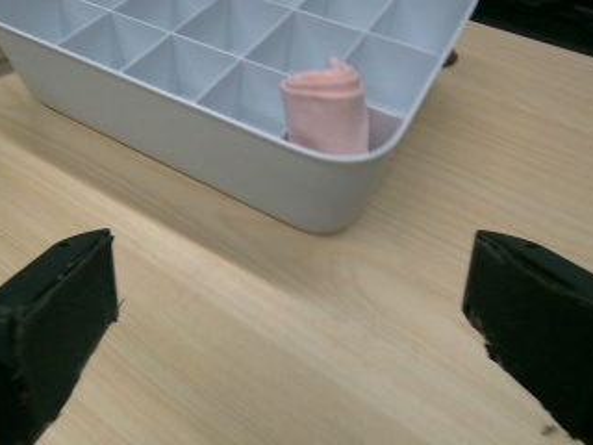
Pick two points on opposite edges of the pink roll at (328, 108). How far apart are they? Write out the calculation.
True span ≈ 4.5 cm
Opposite edges: (286, 115), (363, 104)
Apparent span = √((363 − 286)² + (115 − 104)²) = 78 px
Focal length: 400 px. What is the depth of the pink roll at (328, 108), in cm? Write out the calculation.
Depth = focal length × true span ÷ apparent span = 400 × 4.5 ÷ 78 = 23.1 cm
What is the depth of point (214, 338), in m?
0.224
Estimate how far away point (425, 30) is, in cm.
34.1
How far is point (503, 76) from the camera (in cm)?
37.0
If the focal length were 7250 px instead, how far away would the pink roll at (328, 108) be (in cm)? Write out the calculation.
Depth = focal length × true span ÷ apparent span = 7250 × 4.5 ÷ 78 = 418.3 cm
